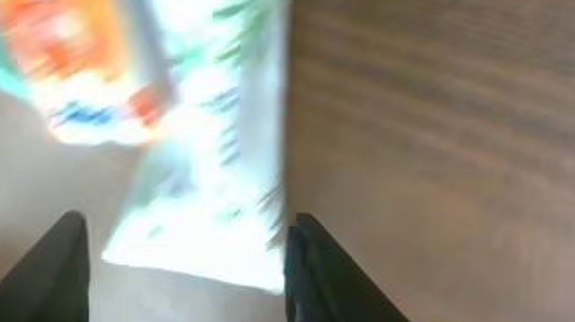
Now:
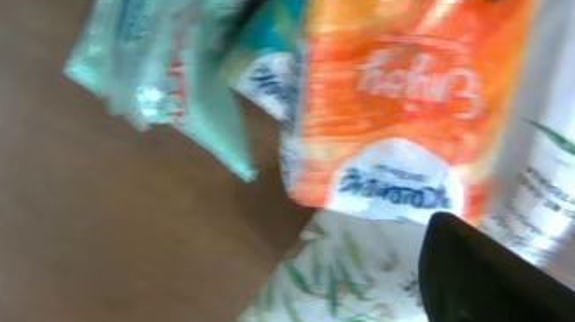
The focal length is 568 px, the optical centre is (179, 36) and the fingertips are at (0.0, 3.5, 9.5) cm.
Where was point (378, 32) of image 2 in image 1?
out of view
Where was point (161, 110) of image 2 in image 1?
[5, 81]
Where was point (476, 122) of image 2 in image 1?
[104, 47]
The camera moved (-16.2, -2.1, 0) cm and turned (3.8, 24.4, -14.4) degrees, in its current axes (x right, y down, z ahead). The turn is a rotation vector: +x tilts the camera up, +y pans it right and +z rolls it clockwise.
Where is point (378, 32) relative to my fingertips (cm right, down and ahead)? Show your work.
Match in image 1: out of view, so can't triangulate
Depth ~ 14.1 cm
Right of the camera = (x - centre x) * depth / focal length = (378 - 179) * 14.1 / 568 = 4.9 cm
Down from the camera = (y - centre y) * depth / focal length = (32 - 36) * 14.1 / 568 = -0.1 cm
From the fingertips = (right, down, depth) - fingertips = (4.9, -0.1, 14.1) - (0.0, 3.5, 9.5) = (4.9, -3.6, 4.6) cm
If I closed now, would that point be between the fingertips? no
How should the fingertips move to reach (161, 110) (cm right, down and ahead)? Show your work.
Match in image 1: (5, 81)
Lens distortion: small
With the camera's turn undone = (5, 81) rotated by (-3.8, -24.4, 14.4) degrees = (-336, 43)
Shift in x = -336 - 161 = -497 px
Pixels from centre = -336 - 179 = -515 px
Depth = (focal length * move right - pixels from centre * move ahead) / shift = (568 * (-16.2) - (-515) * 0) / (-497) = (-9201.6 - 0) / (-497) = -9201.6 / (-497) = 18.5 cm
Right of the camera = (x - centre x) * depth / focal length = (161 - 179) * 18.5 / 568 = -0.6 cm
Down from the camera = (y - centre y) * depth / focal length = (110 - 36) * 18.5 / 568 = 2.4 cm
From the fingertips = (right, down, depth) - fingertips = (-0.6, 2.4, 18.5) - (0.0, 3.5, 9.5) = (-0.6, -1.1, 9.0) cm
If I closed now, would that point be between the fingertips? no
